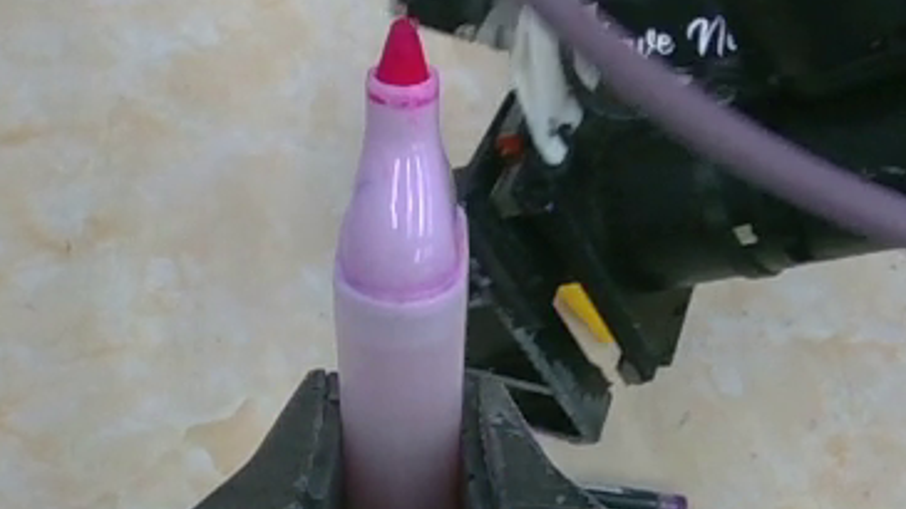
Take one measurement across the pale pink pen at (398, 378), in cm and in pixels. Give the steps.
True size: about 1.4 cm
Edge pixels: (341, 378), (462, 378)
Size in pixels = 462 - 341 = 121 px
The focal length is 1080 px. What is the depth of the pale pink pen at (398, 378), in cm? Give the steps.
Depth = focal length * true size / size in pixels = 1080 * 1.4 / 121 = 12.5 cm
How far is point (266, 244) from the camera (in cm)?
46.6
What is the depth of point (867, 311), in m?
0.510
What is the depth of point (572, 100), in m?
0.323
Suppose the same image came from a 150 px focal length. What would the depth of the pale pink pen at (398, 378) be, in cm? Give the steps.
Depth = focal length * true size / size in pixels = 150 * 1.4 / 121 = 1.7 cm
